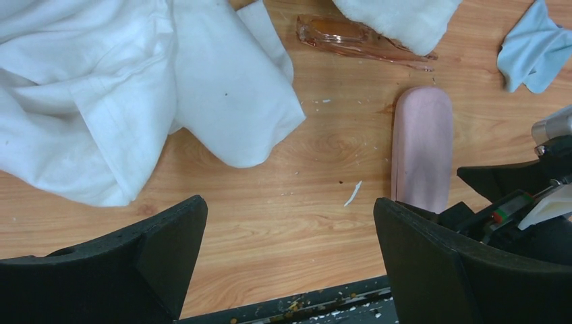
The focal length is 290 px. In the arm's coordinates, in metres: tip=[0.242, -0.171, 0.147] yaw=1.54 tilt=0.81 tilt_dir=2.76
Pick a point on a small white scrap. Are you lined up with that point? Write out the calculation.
Small white scrap: at (358, 185)
Going straight down, the gripper lands at: (246, 169)
Gap right in the image ≈ 0.129 m
Gap up in the image ≈ -0.025 m
Image right, in the arm's axes = (cos(yaw), sin(yaw)) = (cos(1.54), sin(1.54)) = (0.031, 1.000)
Image up, in the arm's axes = (-sin(yaw), cos(yaw)) = (-1.000, 0.031)
Move = gap right × image right + gap up × image up = 0.129 × (0.031, 1.000) + (-0.025) × (-1.000, 0.031) = (0.029, 0.128) m
New position = tip + move = (0.242, -0.171) + (0.029, 0.128) = (0.271, -0.043) m
Distance to move = √(0.029² + 0.128²) = 0.131 m
Lined up (within 0.02 m)? 0.131 ≥ 0.02, so no
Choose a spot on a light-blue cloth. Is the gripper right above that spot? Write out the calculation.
Light-blue cloth: at (535, 53)
Going straight down, the gripper lands at: (246, 169)
Gap right in the image ≈ 0.354 m
Gap up in the image ≈ 0.134 m
Image right, in the arm's axes = (cos(yaw), sin(yaw)) = (cos(1.54), sin(1.54)) = (0.031, 1.000)
Image up, in the arm's axes = (-sin(yaw), cos(yaw)) = (-1.000, 0.031)
Move = gap right × image right + gap up × image up = 0.354 × (0.031, 1.000) + 0.134 × (-1.000, 0.031) = (-0.123, 0.358) m
New position = tip + move = (0.242, -0.171) + (-0.123, 0.358) = (0.119, 0.187) m
Distance to move = √((-0.123)² + 0.358²) = 0.379 m
Lined up (within 0.02 m)? 0.379 ≥ 0.02, so no
